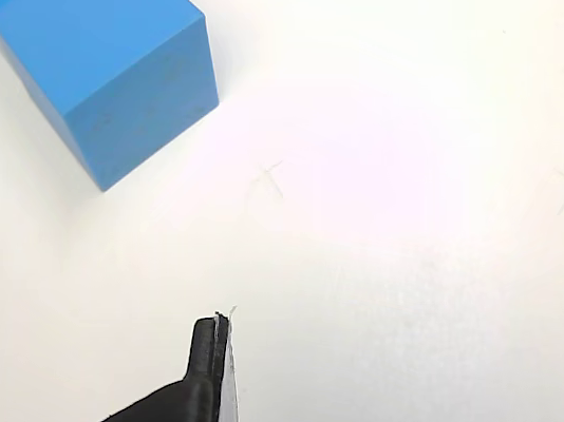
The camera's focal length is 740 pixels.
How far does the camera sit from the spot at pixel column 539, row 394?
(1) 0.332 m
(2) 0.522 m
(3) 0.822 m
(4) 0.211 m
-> (4) 0.211 m
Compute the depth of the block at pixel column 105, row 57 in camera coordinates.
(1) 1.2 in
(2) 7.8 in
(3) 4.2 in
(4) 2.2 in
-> (2) 7.8 in
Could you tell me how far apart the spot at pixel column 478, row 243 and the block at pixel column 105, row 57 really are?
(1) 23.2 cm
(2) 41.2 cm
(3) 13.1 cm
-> (3) 13.1 cm
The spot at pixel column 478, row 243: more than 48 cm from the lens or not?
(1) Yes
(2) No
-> (2) No
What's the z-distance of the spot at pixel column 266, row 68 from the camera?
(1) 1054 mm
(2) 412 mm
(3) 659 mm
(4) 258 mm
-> (4) 258 mm
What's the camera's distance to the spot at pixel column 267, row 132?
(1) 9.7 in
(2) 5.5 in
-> (1) 9.7 in
